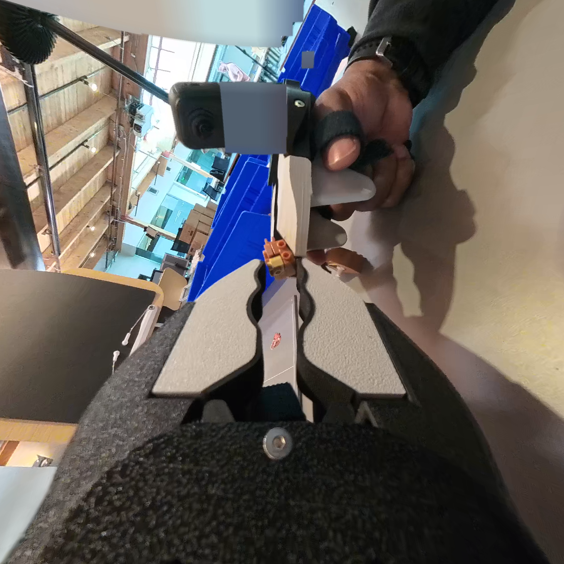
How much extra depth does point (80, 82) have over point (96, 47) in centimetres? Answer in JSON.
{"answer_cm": 281.1}
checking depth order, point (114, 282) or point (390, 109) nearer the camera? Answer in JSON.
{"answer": "point (390, 109)"}
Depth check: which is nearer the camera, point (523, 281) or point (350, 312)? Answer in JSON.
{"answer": "point (350, 312)"}
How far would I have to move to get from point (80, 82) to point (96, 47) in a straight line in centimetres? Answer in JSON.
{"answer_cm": 435.1}
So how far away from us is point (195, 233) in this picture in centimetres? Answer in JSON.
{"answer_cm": 271.6}
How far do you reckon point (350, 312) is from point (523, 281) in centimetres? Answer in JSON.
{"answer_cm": 10.3}
